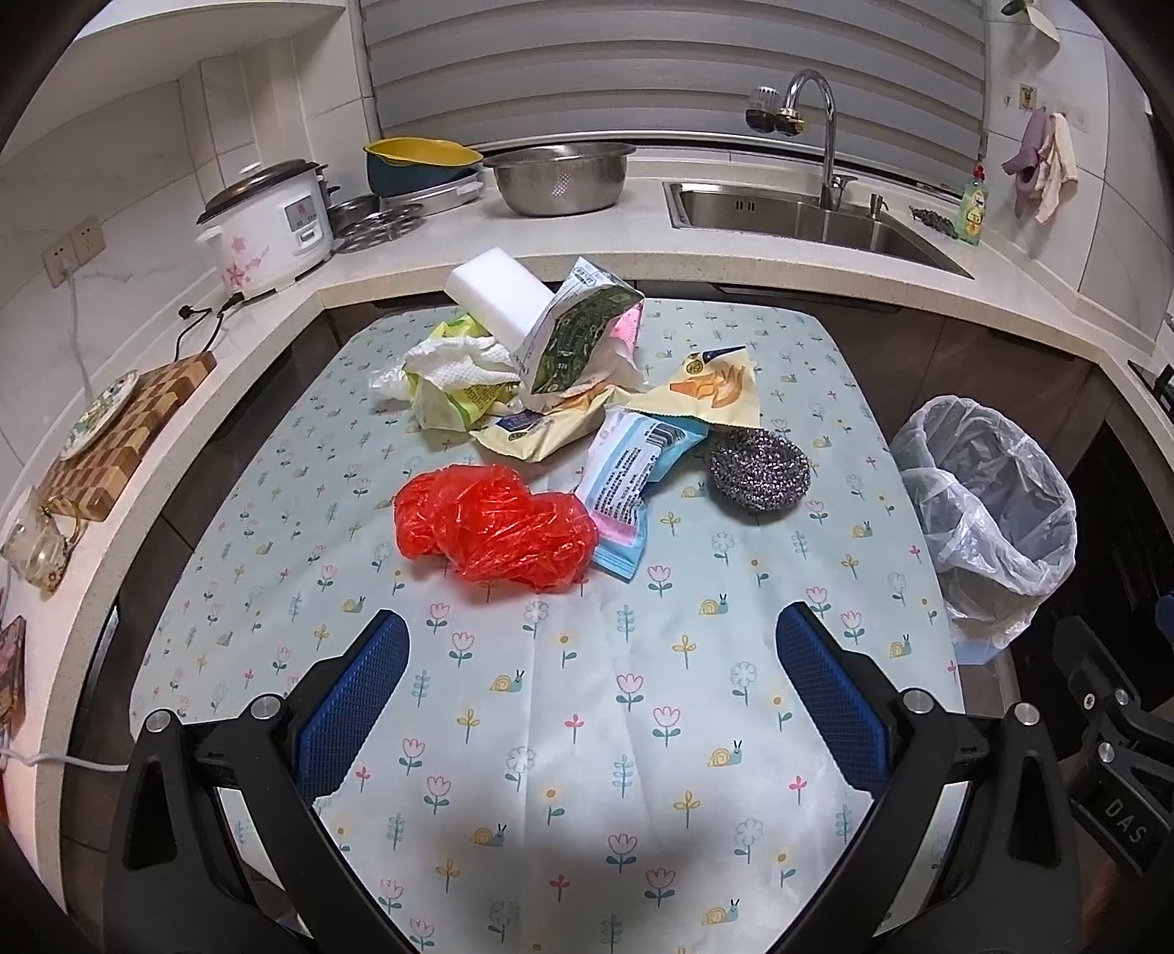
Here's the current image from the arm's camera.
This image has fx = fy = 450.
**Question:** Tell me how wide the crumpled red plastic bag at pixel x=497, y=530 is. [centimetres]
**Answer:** My estimate is 7.1 cm.

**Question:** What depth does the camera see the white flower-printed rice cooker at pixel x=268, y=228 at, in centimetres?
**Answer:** That's 53.4 cm.

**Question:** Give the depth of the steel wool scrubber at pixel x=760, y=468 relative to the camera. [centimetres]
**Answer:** Looks like 30.7 cm.

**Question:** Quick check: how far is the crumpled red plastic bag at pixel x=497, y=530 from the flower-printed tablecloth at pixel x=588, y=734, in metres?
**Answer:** I'd say 0.130 m.

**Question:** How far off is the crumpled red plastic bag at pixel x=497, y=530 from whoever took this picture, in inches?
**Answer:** I'd estimate 10.1 in.

